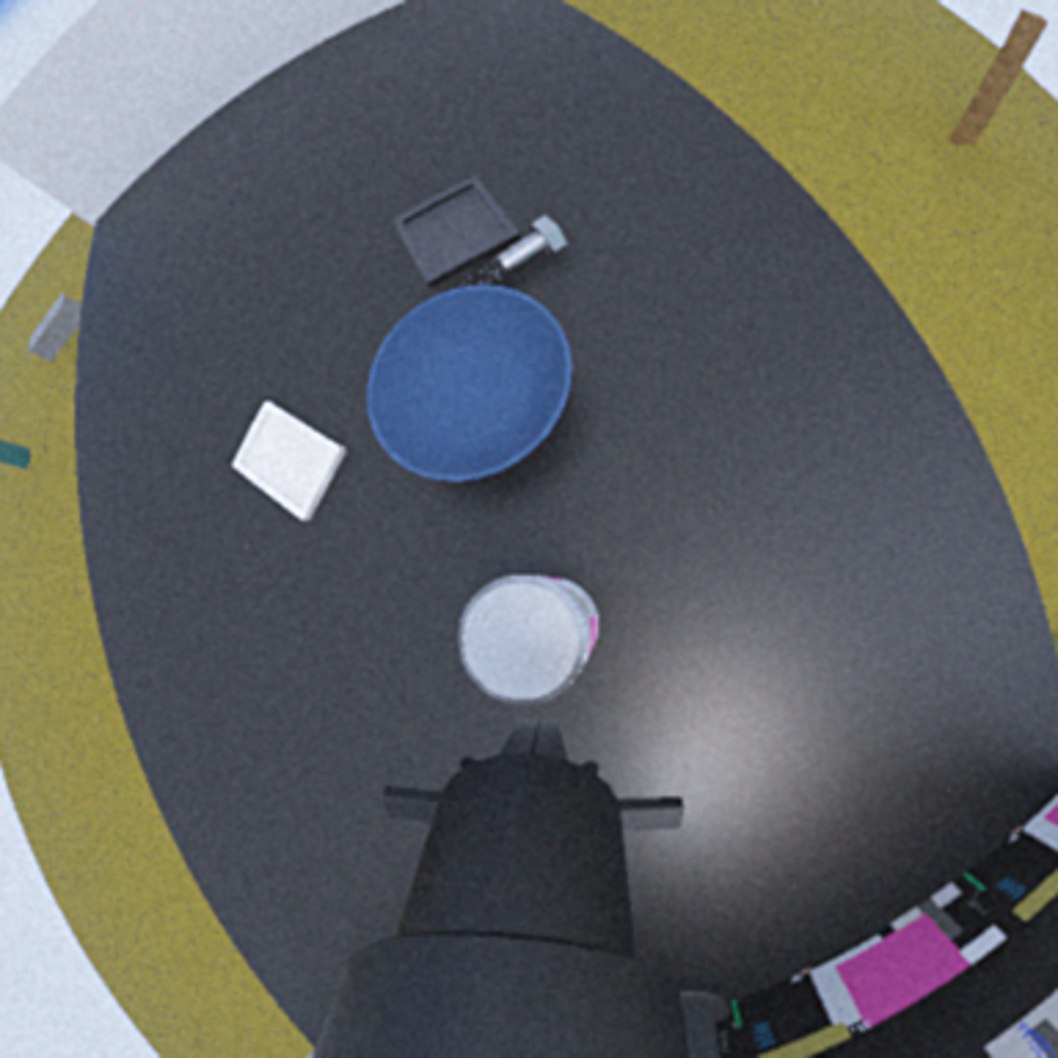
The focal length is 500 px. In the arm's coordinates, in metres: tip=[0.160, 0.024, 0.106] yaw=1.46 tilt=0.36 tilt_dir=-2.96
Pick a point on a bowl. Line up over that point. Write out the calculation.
Bowl: pixel (469, 381)
Going straight down, the gripper lands at: (559, 694)
Offset right in the image ~ -0.089 m
Offset up in the image ~ 0.216 m
Image right, in the arm's axes = (cos(yaw), sin(yaw)) = (cos(1.46), sin(1.46)) = (0.111, 0.994)
Image up, in the arm's axes = (-sin(yaw), cos(yaw)) = (-0.994, 0.111)
Move = offset right * image right + offset up * image up = -0.089 * (0.111, 0.994) + 0.216 * (-0.994, 0.111) = (-0.225, -0.064) m
Target = tip + move = (0.160, 0.024) + (-0.225, -0.064) = (-0.065, -0.040) m
Distance to move = sqrt((-0.225)**2 + (-0.064)**2) = 0.234 m
Lined up to begin with (within 0.02 m)? 0.234 >= 0.02, so no
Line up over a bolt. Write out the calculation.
Bolt: pixel (522, 254)
Going straight down, the gripper lands at: (559, 694)
Offset right in the image ~ -0.047 m
Offset up in the image ~ 0.326 m
Image right, in the arm's axes = (cos(yaw), sin(yaw)) = (cos(1.46), sin(1.46)) = (0.111, 0.994)
Image up, in the arm's axes = (-sin(yaw), cos(yaw)) = (-0.994, 0.111)
Move = offset right * image right + offset up * image up = -0.047 * (0.111, 0.994) + 0.326 * (-0.994, 0.111) = (-0.329, -0.011) m
Target = tip + move = (0.160, 0.024) + (-0.329, -0.011) = (-0.169, 0.013) m
Distance to move = sqrt((-0.329)**2 + (-0.011)**2) = 0.329 m
Lined up to begin with (within 0.02 m)? 0.329 >= 0.02, so no
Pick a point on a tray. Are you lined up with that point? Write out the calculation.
Tray: pixel (287, 461)
Going straight down, the gripper lands at: (559, 694)
Offset right in the image ~ -0.264 m
Offset up in the image ~ 0.159 m
Image right, in the arm's axes = (cos(yaw), sin(yaw)) = (cos(1.46), sin(1.46)) = (0.111, 0.994)
Image up, in the arm's axes = (-sin(yaw), cos(yaw)) = (-0.994, 0.111)
Move = offset right * image right + offset up * image up = -0.264 * (0.111, 0.994) + 0.159 * (-0.994, 0.111) = (-0.187, -0.245) m
Target = tip + move = (0.160, 0.024) + (-0.187, -0.245) = (-0.027, -0.221) m
Distance to move = sqrt((-0.187)**2 + (-0.245)**2) = 0.308 m
Lined up (within 0.02 m)? 0.308 >= 0.02, so no
